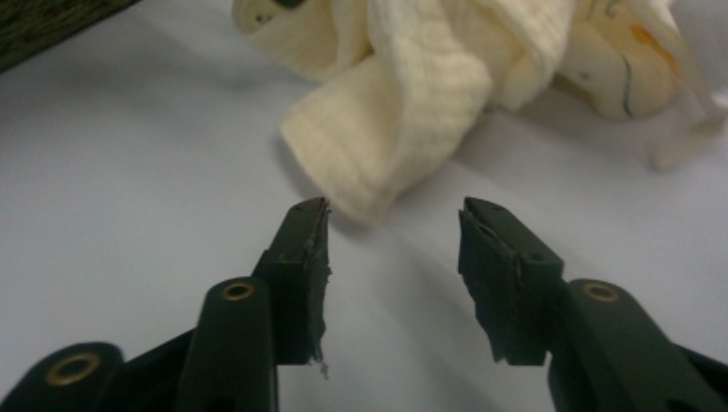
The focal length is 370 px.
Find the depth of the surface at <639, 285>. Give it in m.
0.119 meters
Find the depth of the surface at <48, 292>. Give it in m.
0.142 meters
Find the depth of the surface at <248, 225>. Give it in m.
0.147 meters
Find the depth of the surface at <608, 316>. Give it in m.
0.060 meters
